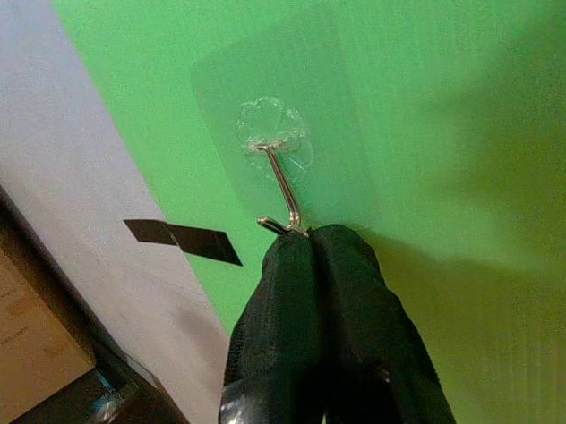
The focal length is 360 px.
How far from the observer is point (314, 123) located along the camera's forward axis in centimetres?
9.0

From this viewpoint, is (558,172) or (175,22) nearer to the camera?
(558,172)

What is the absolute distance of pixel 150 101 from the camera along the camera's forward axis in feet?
0.443

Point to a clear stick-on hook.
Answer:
[281, 182]

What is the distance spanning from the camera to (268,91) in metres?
0.095

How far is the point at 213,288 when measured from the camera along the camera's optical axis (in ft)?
0.643

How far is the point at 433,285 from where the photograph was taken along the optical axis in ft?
0.305

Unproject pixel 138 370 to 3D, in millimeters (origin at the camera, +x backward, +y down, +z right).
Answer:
(-545, 239, -218)

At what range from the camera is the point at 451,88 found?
65 mm

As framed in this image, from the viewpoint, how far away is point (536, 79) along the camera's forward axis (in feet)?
0.188

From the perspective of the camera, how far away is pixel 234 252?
157 mm

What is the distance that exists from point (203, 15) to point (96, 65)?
0.080 metres

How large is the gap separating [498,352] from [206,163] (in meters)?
0.106

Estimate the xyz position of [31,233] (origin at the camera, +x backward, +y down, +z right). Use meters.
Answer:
(-0.529, 0.031, -0.368)

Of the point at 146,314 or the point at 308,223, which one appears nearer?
the point at 308,223

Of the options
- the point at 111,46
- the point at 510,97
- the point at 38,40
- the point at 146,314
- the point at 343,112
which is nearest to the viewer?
the point at 510,97

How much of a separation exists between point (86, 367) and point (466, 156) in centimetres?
64.8

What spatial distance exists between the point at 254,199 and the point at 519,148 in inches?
3.08
